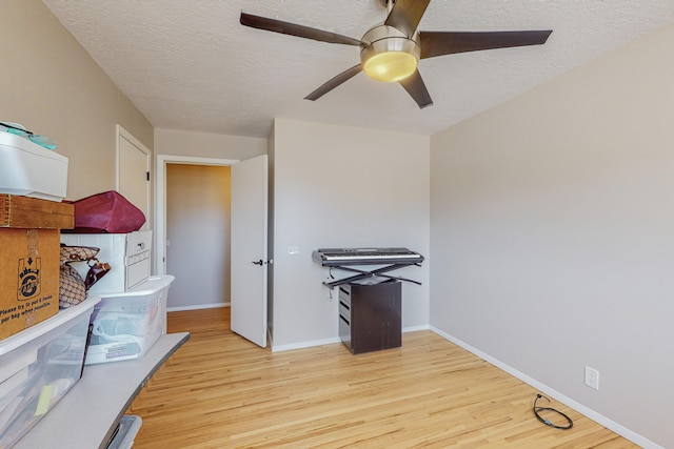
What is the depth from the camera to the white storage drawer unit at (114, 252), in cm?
127.2
